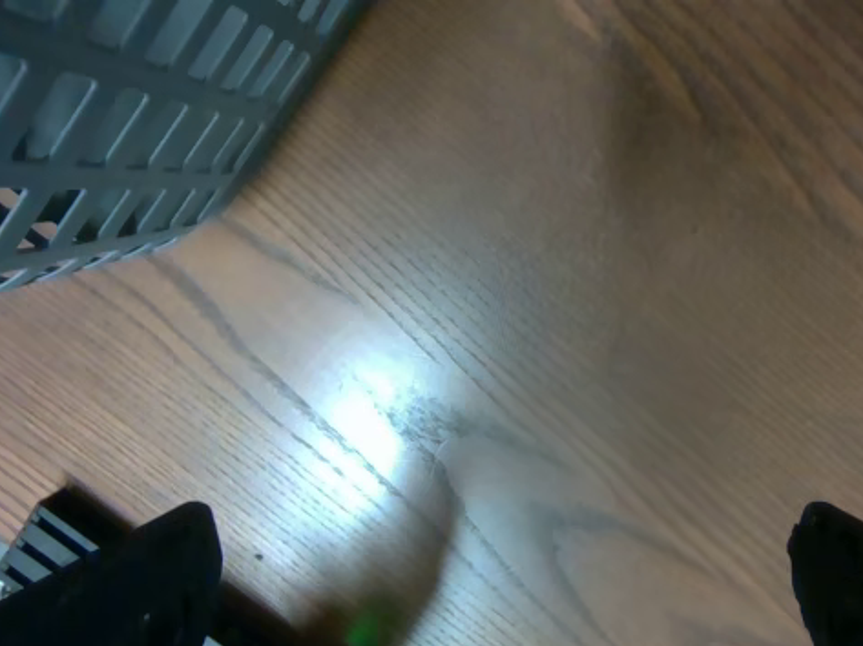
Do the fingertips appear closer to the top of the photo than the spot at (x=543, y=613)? yes
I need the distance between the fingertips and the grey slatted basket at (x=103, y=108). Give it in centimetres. 16.3
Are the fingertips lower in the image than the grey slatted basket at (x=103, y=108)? yes
